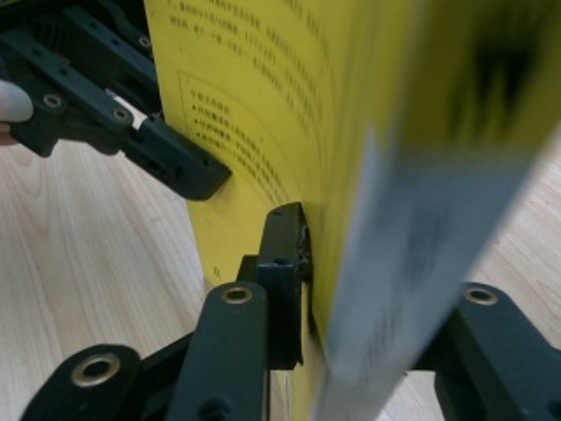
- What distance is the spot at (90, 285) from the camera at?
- around 258 millimeters
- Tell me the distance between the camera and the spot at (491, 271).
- around 264 millimeters
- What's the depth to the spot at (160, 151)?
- around 157 millimeters
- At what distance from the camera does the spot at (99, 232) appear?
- around 285 millimeters
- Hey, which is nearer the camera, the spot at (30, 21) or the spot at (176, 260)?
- the spot at (30, 21)
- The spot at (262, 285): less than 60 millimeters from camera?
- no
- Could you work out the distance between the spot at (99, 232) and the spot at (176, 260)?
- around 64 millimeters
